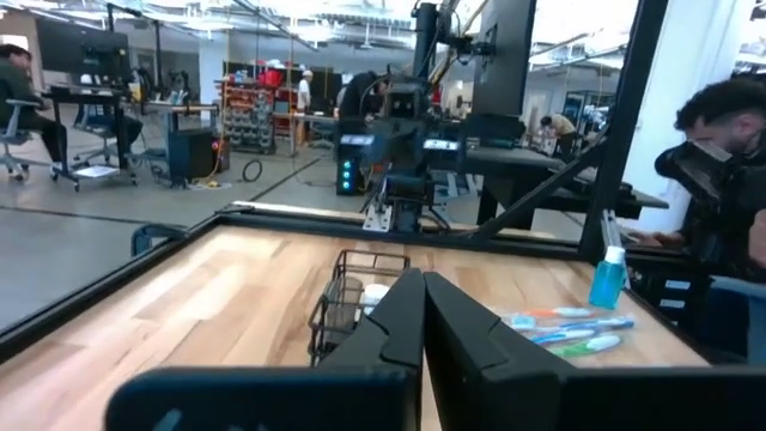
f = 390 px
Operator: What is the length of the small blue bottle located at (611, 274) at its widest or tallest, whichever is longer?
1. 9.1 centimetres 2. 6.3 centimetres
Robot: 1
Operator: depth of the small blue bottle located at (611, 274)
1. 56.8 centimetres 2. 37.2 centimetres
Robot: 1
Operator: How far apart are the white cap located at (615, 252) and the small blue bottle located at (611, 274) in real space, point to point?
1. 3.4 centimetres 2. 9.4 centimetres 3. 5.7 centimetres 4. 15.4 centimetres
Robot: 1
